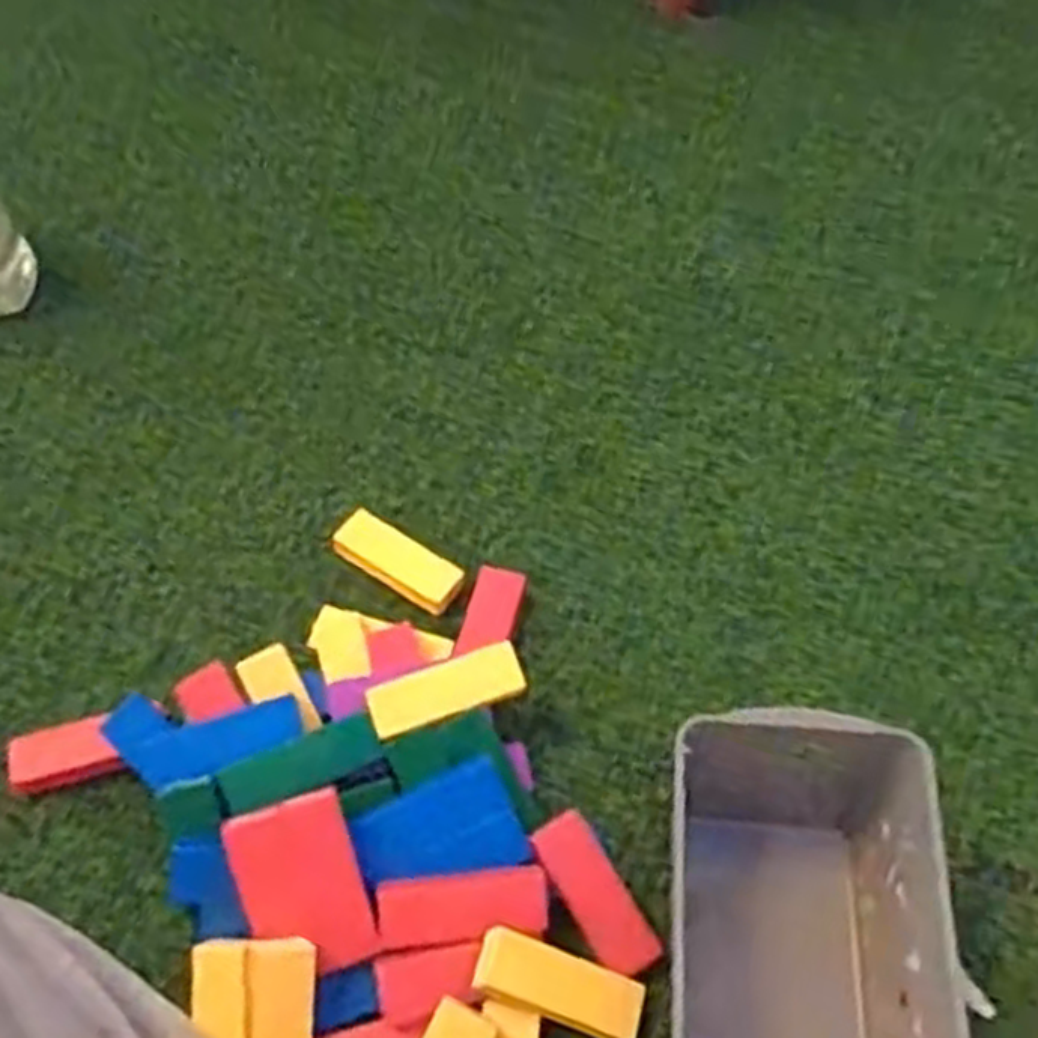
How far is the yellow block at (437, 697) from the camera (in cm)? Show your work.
Endpoints: (368, 714), (520, 663)
Real span ≈ 8.9 cm
Span in pixels = √((520 − 368)² + (714 − 663)²) = 160 px
Focal length ≈ 1100 px
Depth = focal length × real span ÷ span in pixels = 1100 × 8.9 ÷ 160 = 61.2 cm
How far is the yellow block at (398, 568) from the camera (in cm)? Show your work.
Endpoints: (339, 526), (455, 597)
Real span ≈ 8.9 cm
Span in pixels = √((455 − 339)² + (597 − 526)²) = 136 px
Depth = focal length × real span ÷ span in pixels = 1100 × 8.9 ÷ 136 = 72.0 cm
